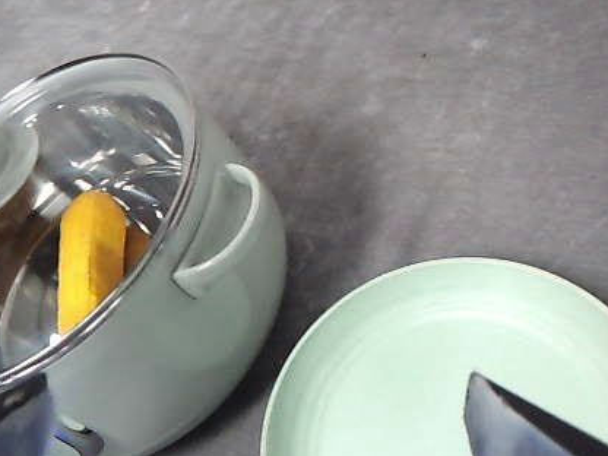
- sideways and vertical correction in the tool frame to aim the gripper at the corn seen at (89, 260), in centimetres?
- 10.8 centimetres to the left, 7.9 centimetres down
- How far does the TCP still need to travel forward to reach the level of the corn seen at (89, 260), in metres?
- Roughly 0.278 metres
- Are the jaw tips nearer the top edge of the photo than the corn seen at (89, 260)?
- No
